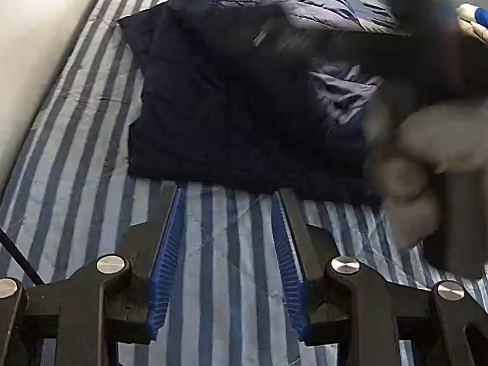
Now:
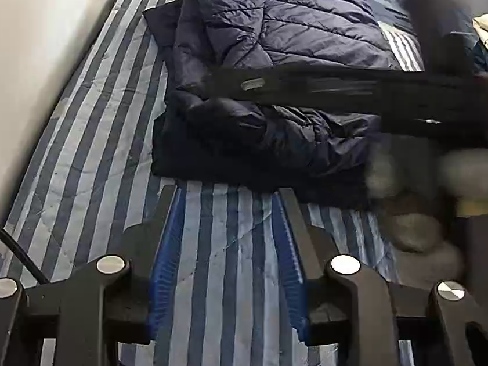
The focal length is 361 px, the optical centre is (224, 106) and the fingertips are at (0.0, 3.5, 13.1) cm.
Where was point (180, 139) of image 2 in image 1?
[156, 143]
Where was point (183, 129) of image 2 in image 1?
[159, 134]
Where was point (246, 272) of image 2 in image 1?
[221, 270]
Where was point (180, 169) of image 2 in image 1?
[155, 172]
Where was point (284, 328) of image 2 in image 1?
[262, 324]
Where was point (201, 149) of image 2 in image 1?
[177, 152]
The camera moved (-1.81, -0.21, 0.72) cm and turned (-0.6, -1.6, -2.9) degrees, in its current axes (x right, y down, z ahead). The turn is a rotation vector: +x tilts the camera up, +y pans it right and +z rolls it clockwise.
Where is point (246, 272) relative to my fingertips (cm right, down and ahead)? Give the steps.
In image 1: (221, 270)
Lens distortion: too large to triangulate
Depth by eye: about 26.1 cm
Right of the camera: about 1.7 cm
Down from the camera: about 13.0 cm
From the fingertips = (right, down, depth) - fingertips = (1.7, 13.0, 26.1) - (0.0, 3.5, 13.1) = (1.7, 9.5, 13.0) cm
Would closing now pinch that exact spot? no
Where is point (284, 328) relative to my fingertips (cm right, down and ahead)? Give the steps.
In image 1: (262, 324)
Lens distortion: too large to triangulate
Depth by eye: about 23.4 cm
Right of the camera: about 4.5 cm
Down from the camera: about 16.8 cm
From the fingertips = (right, down, depth) - fingertips = (4.5, 16.8, 23.4) - (0.0, 3.5, 13.1) = (4.5, 13.3, 10.3) cm
Would closing now pinch that exact spot? no
